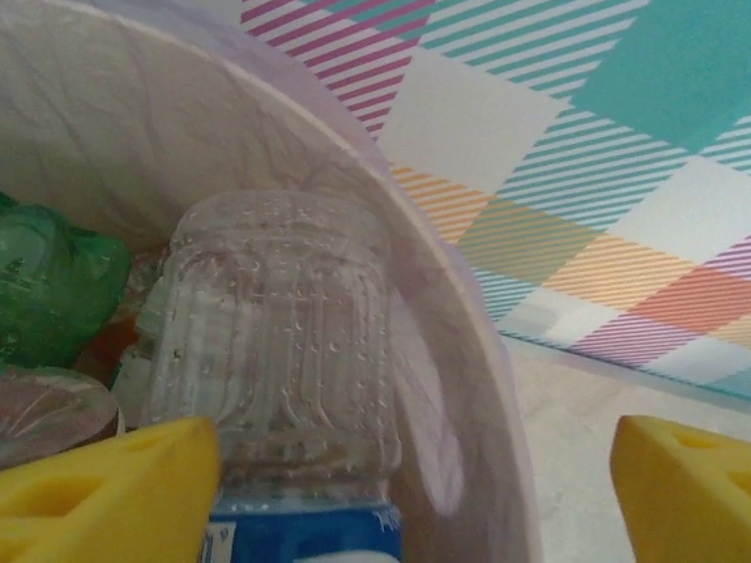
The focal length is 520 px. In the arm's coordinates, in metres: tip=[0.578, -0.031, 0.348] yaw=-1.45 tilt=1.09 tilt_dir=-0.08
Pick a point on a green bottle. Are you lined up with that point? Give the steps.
Green bottle: at (52, 276)
Spot straight below the gripper: (367, 476)
Offset right in the picture: about -0.089 m
Offset up in the picture: about 0.057 m
Picture right, in the arm's axes = (cos(yaw), sin(yaw)) = (cos(-1.45), sin(-1.45)) = (0.121, -0.993)
Picture up, in the arm's axes = (-sin(yaw), cos(yaw)) = (0.993, 0.121)
Move = offset right * picture right + offset up * picture up = -0.089 * (0.121, -0.993) + 0.057 * (0.993, 0.121) = (0.046, 0.095) m
New position = tip + move = (0.578, -0.031) + (0.046, 0.095) = (0.624, 0.064) m
Length of the move = sqrt(0.046^2 + 0.095^2) = 0.106 m
Lined up (within 0.02 m)? 0.106 >= 0.02, so no
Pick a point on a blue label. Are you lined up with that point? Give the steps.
Blue label: at (308, 532)
Spot straight below the gripper: (367, 476)
Offset right in the picture: about -0.012 m
Offset up in the picture: about -0.012 m
Picture right, in the arm's axes = (cos(yaw), sin(yaw)) = (cos(-1.45), sin(-1.45)) = (0.121, -0.993)
Picture up, in the arm's axes = (-sin(yaw), cos(yaw)) = (0.993, 0.121)
Move = offset right * picture right + offset up * picture up = -0.012 * (0.121, -0.993) + (-0.012) * (0.993, 0.121) = (-0.013, 0.010) m
New position = tip + move = (0.578, -0.031) + (-0.013, 0.010) = (0.565, -0.021) m
Length of the move = sqrt((-0.013)^2 + 0.010^2) = 0.016 m
Lined up (within 0.02 m)? 0.016 < 0.02, so yes
